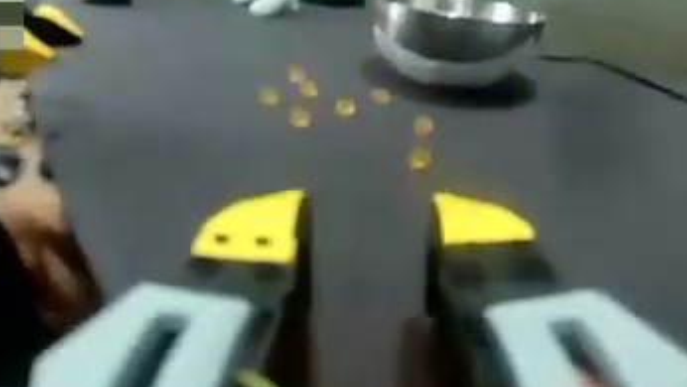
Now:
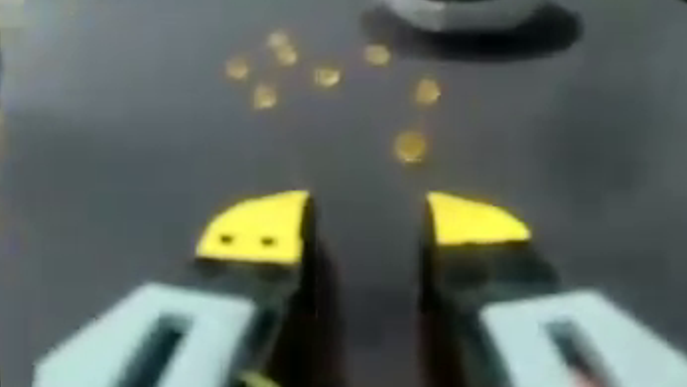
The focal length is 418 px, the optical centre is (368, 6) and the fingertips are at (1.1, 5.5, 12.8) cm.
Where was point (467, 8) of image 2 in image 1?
[453, 67]
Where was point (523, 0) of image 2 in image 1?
[494, 65]
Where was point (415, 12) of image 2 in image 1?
[412, 66]
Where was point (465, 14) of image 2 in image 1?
[451, 72]
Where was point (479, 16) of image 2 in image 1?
[461, 74]
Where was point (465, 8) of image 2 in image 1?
[452, 67]
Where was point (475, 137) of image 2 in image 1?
[463, 166]
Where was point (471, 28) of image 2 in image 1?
[453, 83]
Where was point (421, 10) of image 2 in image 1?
[417, 65]
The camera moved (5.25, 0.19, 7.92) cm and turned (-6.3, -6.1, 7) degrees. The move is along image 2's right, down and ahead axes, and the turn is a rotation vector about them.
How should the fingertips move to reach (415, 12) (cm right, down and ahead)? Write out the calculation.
Same point in image 1: (412, 66)
Lens distortion: small
Corrected for the turn = (412, 66) rotated by (6.3, 6.1, -7) degrees = (461, 12)
Shift in x = 461 − 415 = 46 px
Pixels from centre = 461 − 368 = 93 px
Depth = (focal length × move right − pixels from centre × move ahead) / shift = (418 × 5.25 − 93 × 7.92) / 46 = (2194.5 − 736.56) / 46 = 1457.94 / 46 = 31.7 cm
Right of the camera = (x − centre x) × depth / focal length = (415 − 368) × 31.7 / 418 = 3.6 cm
Down from the camera = (y − centre y) × depth / focal length = (12 − 6) × 31.7 / 418 = 0.5 cm
From the fingertips = (right, down, depth) − fingertips = (3.6, 0.5, 31.7) − (1.1, 5.5, 12.8) = (2.5, -5.0, 18.9) cm
Between the fingers? no
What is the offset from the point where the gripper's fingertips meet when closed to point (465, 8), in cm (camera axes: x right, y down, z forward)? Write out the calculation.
Same point in image 1: (452, 67)
Lens distortion: small
Corrected for the turn = (452, 67) rotated by (6.3, 6.1, -7) degrees = (503, 8)
Shift in x = 503 − 465 = 38 px
Pixels from centre = 503 − 368 = 135 px
Depth = (focal length × move right − pixels from centre × move ahead) / shift = (418 × 5.25 − 135 × 7.92) / 38 = (2194.5 − 1069.2) / 38 = 1125.3 / 38 = 29.6 cm
Right of the camera ≈ 7.0 cm
Down from the camera ≈ 0.2 cm
From the fingertips = (right, down, depth) − fingertips = (7.0, 0.2, 29.6) − (1.1, 5.5, 12.8) = (5.9, -5.3, 16.8) cm
Between the fingers? no
